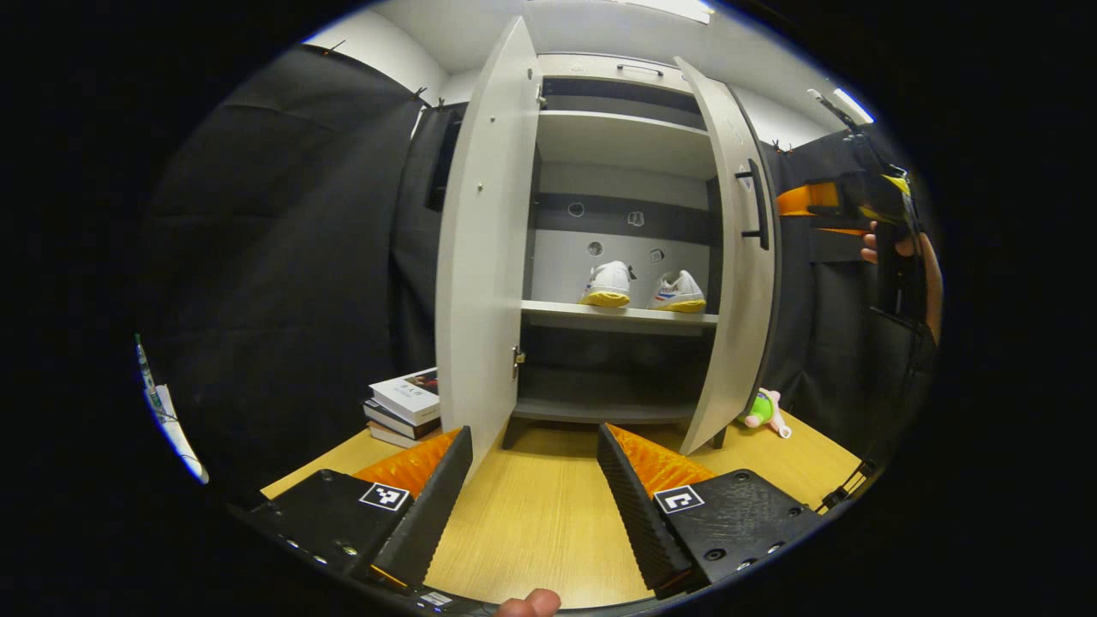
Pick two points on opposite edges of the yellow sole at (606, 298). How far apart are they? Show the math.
True size ≈ 7.0 cm
Opposite edges: (584, 297), (629, 301)
Apparent size = √((629 - 584)² + (301 - 297)²) = 45 px
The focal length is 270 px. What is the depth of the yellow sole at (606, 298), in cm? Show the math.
Distance = focal length · true size / apparent size = 270 · 7.0 / 45 = 42.0 cm
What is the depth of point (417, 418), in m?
0.45
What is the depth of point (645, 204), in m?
0.63
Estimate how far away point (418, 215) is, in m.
0.83
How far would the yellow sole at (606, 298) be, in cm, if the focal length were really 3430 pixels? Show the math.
Distance = focal length · true size / apparent size = 3430 · 7.0 / 45 = 533.6 cm
